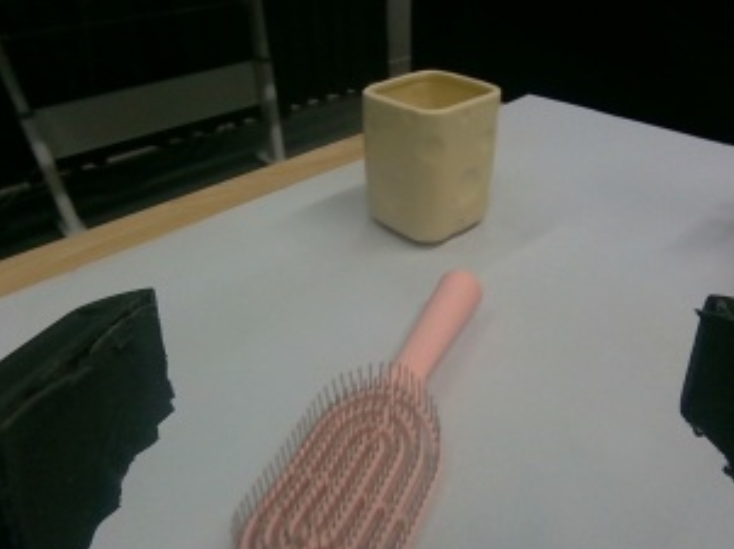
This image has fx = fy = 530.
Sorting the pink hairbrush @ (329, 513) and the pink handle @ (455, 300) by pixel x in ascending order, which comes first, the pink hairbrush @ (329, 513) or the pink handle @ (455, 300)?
the pink hairbrush

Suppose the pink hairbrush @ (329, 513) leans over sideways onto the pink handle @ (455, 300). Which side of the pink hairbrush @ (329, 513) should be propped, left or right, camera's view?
right

